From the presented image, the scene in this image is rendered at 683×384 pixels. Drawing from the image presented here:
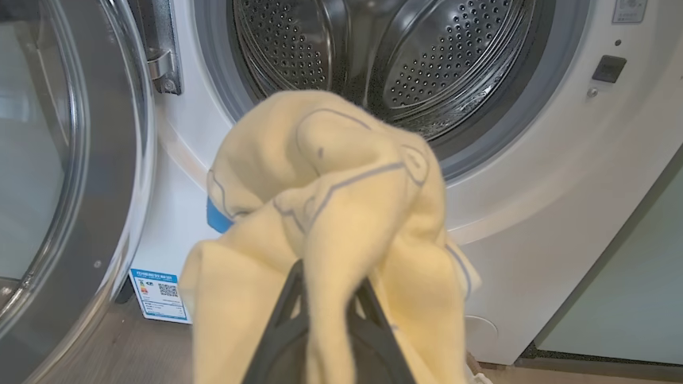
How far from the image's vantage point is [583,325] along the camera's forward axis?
53.5cm

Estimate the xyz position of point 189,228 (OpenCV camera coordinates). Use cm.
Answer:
(-18.7, 4.6, 47.6)

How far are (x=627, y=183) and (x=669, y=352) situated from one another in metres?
0.37

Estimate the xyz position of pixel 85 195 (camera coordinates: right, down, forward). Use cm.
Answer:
(-17.7, 0.3, 26.4)

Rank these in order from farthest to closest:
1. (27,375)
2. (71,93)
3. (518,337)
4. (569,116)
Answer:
(518,337), (569,116), (71,93), (27,375)

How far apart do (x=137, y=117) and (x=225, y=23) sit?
0.520 ft

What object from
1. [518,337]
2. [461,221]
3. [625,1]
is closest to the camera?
[625,1]

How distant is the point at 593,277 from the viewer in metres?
0.48

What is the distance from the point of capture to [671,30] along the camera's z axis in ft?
1.03

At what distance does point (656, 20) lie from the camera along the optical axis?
0.32 metres

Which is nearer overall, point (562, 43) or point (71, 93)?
point (71, 93)

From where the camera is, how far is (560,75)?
1.157 feet

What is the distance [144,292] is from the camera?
56.3 cm

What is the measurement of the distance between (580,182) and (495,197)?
8.3 cm

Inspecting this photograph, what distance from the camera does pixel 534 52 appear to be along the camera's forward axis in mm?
349

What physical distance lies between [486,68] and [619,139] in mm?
140

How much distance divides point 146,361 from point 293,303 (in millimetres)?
619

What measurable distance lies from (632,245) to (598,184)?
0.364 ft

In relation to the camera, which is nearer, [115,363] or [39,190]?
[39,190]

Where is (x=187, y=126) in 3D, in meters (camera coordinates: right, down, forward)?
(-0.160, -0.068, 0.409)

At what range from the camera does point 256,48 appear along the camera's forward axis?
39.1 cm

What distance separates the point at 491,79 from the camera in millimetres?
383
